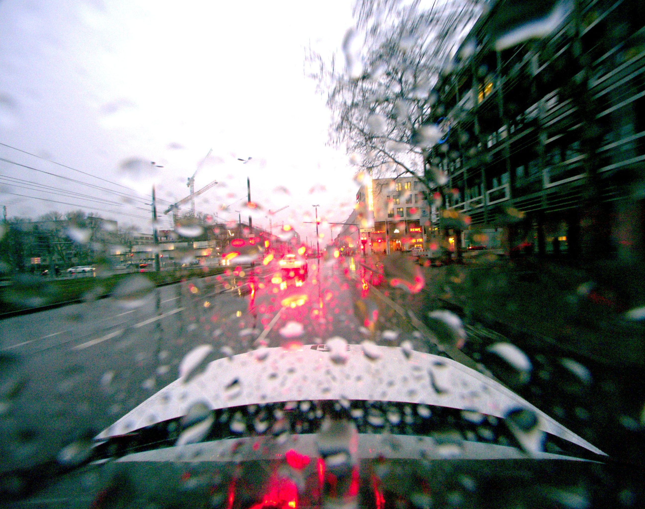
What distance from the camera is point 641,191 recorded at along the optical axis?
9.89 meters

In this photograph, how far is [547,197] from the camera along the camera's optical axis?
45.6 ft

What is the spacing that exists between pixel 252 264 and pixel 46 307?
25072mm

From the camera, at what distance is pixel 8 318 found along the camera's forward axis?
6.68 metres

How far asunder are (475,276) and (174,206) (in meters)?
19.8

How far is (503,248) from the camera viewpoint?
62.7 ft

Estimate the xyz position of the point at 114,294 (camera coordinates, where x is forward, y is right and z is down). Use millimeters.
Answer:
(10367, -9133, 1754)

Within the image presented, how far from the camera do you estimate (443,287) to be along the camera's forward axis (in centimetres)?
900

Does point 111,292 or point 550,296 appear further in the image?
point 111,292

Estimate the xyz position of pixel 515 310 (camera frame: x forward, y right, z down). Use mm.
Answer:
(5661, 4421, 1327)

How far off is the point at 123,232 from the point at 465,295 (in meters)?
33.8

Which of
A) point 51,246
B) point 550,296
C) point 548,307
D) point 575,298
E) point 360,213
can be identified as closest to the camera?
point 548,307

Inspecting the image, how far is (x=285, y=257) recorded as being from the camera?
1843cm

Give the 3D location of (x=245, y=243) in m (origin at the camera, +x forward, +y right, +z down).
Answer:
(32.71, -11.00, -1.21)

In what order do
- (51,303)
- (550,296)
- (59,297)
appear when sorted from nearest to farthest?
(550,296) → (51,303) → (59,297)

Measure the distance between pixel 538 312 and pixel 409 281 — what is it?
20.8ft

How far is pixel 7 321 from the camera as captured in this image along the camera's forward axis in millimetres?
6554

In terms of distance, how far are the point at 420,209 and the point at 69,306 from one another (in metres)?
29.7

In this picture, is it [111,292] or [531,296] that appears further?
[111,292]

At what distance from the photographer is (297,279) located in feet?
60.6

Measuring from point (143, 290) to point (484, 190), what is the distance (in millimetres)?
23579

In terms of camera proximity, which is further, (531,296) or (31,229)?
(31,229)

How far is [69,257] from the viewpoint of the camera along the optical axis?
32.3m
